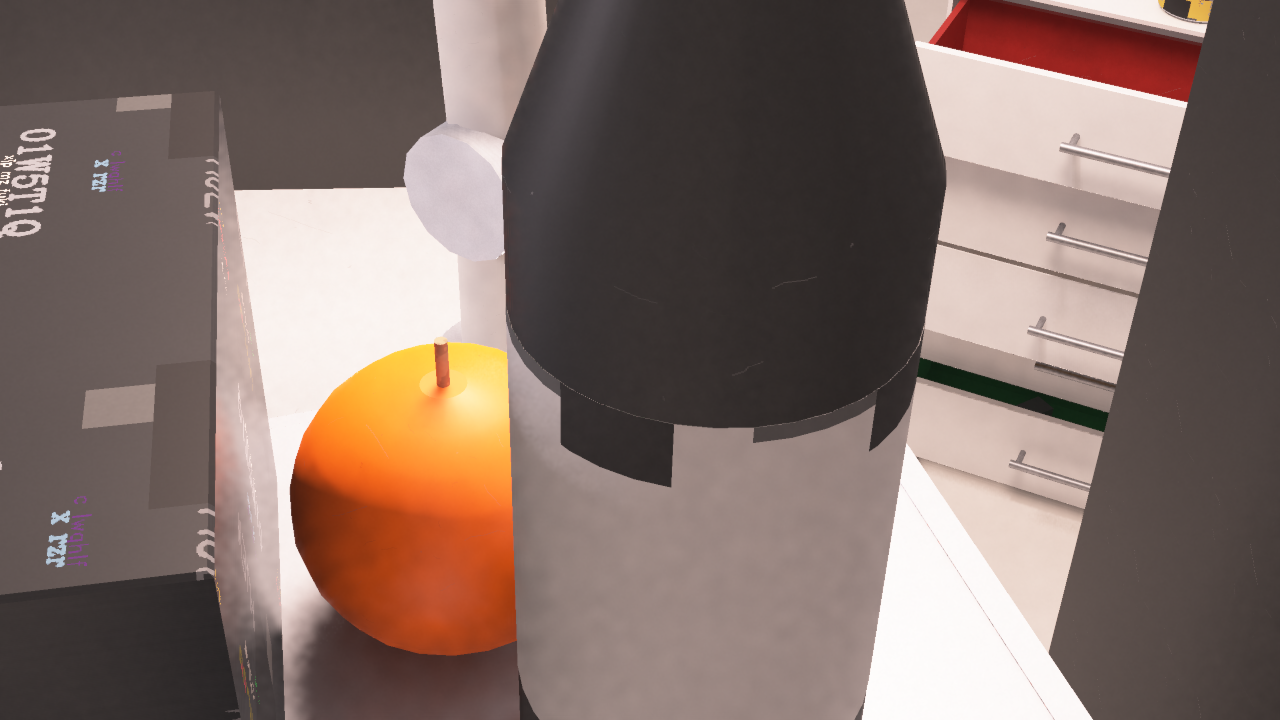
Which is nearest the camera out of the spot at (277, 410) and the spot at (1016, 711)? the spot at (1016, 711)
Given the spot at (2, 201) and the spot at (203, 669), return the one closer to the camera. the spot at (203, 669)
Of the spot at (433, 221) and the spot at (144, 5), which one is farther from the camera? the spot at (144, 5)
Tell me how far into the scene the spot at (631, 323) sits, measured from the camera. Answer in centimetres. ~20.9 centimeters
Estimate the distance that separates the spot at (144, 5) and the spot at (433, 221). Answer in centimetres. ~30.1 centimeters
